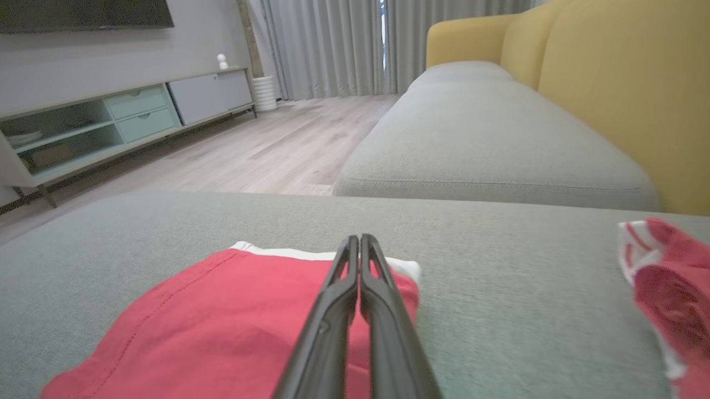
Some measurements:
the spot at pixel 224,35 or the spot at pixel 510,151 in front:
spot at pixel 510,151
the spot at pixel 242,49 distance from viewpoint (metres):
3.0
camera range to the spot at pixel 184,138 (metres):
2.4
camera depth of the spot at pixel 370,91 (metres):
3.4
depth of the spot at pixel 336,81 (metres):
3.4
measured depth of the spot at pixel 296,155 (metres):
1.7
